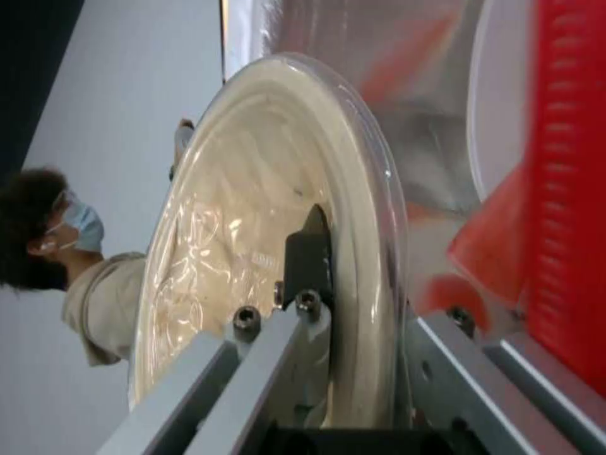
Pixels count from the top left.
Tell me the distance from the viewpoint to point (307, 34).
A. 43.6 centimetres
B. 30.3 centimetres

B

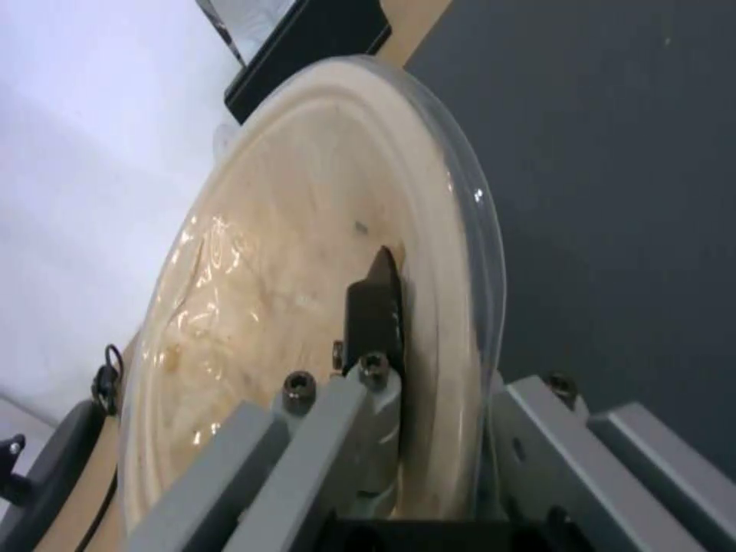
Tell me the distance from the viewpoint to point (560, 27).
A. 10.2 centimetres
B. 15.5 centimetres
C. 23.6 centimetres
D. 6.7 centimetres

C

